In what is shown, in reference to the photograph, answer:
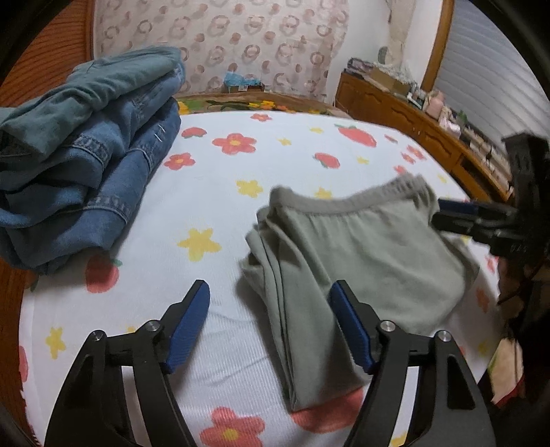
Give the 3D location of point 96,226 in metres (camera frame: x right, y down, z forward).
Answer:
(-0.110, -0.002, 0.101)

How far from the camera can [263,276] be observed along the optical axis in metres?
0.118

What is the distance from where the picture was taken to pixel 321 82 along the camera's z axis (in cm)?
166.6

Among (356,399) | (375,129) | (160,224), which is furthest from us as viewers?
(375,129)

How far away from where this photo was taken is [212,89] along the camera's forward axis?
5.102 ft

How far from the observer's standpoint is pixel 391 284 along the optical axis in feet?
0.445

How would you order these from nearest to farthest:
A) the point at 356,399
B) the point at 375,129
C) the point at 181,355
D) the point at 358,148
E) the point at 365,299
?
the point at 181,355, the point at 356,399, the point at 365,299, the point at 358,148, the point at 375,129

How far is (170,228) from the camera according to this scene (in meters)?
0.151

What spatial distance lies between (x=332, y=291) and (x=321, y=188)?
12.3cm

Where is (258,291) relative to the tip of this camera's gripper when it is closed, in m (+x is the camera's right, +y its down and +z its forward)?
(-0.007, 0.000, -0.011)

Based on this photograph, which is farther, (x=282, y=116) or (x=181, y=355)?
(x=282, y=116)

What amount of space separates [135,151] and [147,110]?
1.77 inches

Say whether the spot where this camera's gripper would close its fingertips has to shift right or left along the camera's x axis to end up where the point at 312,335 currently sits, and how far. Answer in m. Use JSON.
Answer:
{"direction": "right", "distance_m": 0.022}

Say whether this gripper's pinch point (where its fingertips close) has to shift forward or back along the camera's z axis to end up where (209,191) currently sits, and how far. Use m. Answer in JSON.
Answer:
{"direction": "forward", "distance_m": 0.049}

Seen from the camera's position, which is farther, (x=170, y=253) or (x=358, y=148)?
(x=358, y=148)

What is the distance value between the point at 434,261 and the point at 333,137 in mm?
232

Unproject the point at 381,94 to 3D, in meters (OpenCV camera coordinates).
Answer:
(0.909, -1.115, 1.301)

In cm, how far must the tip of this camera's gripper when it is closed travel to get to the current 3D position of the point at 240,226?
5.3

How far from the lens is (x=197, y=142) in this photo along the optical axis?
0.230 m

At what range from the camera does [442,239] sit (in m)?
0.176

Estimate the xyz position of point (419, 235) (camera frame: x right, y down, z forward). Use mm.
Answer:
(146, 4, 171)

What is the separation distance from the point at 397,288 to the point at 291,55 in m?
2.075

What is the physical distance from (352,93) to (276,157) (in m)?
1.997

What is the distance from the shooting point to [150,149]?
164 mm

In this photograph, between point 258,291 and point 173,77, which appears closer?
point 258,291

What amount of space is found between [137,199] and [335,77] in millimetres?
2282

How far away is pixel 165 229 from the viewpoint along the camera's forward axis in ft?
0.488
